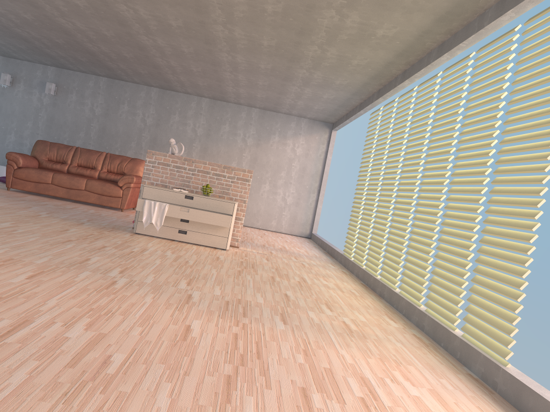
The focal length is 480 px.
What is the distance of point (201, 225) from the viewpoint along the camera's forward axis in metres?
5.86

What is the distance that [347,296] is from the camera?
4424 millimetres

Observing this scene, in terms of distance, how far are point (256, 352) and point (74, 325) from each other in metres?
0.90

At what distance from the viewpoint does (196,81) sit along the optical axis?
836cm

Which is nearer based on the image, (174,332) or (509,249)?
(174,332)

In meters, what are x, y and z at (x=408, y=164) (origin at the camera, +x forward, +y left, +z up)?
(4.78, -1.34, 0.42)

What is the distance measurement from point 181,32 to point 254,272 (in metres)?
2.99

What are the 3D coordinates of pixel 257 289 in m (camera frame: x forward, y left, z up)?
(3.96, 0.15, -0.70)

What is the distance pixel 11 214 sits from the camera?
5.48 meters

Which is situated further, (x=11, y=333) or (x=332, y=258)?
(x=332, y=258)

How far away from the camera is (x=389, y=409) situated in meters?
2.05

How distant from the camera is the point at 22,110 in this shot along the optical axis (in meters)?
9.65

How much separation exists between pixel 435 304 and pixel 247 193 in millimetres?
3283

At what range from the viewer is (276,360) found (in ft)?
7.83

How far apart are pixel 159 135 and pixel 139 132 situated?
0.41 metres

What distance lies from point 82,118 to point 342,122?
5.26m

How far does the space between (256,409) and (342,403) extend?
16.5 inches

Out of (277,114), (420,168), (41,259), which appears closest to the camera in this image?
(41,259)

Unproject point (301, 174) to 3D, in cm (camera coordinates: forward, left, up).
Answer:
(1002, -55, 67)

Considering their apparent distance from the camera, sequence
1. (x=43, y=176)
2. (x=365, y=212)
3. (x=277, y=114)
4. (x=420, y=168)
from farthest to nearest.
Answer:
1. (x=277, y=114)
2. (x=43, y=176)
3. (x=365, y=212)
4. (x=420, y=168)

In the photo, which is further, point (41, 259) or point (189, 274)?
point (189, 274)

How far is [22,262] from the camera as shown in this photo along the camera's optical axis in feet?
11.1

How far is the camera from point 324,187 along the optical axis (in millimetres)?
9969
